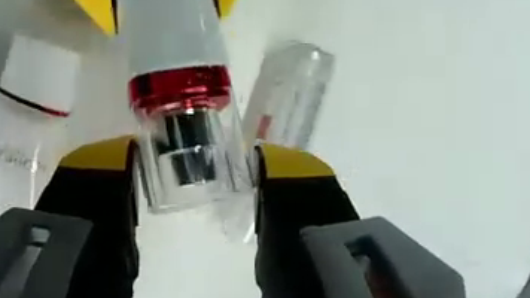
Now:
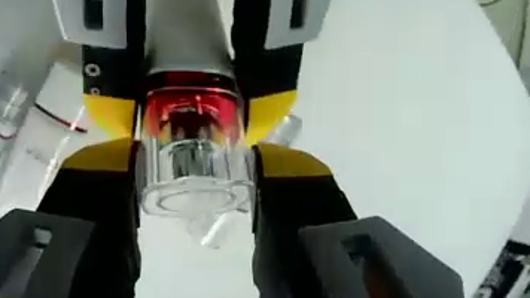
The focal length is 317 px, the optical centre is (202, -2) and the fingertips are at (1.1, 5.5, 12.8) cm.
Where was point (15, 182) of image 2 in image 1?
out of view
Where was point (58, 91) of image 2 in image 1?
[24, 69]
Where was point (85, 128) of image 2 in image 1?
[66, 111]
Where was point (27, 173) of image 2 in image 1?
[3, 180]
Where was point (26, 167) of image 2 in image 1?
[0, 174]
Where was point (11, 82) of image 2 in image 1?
out of view
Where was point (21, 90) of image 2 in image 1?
out of view
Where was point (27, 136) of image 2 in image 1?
out of view
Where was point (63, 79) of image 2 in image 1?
[25, 51]
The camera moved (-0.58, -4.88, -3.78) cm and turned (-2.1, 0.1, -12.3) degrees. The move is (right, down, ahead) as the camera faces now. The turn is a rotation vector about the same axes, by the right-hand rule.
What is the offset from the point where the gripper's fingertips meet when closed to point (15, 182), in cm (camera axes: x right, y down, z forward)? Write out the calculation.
Same point in image 1: out of view, so can't triangulate
Depth ≈ 16.5 cm
Right of the camera ≈ -13.1 cm
Down from the camera ≈ 12.9 cm
Offset = (right, down, depth) - fingertips = (-13.1, 12.9, 16.5) - (1.1, 5.5, 12.8) = (-14.2, 7.4, 3.7) cm
Between the fingers? no
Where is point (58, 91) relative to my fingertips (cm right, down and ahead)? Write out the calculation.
Same point in image 1: (24, 69)
Lens distortion: too large to triangulate
Depth ≈ 17.7 cm
Right of the camera ≈ -9.0 cm
Down from the camera ≈ 5.8 cm
Offset = (right, down, depth) - fingertips = (-9.0, 5.8, 17.7) - (1.1, 5.5, 12.8) = (-10.1, 0.3, 4.9) cm
Between the fingers? no
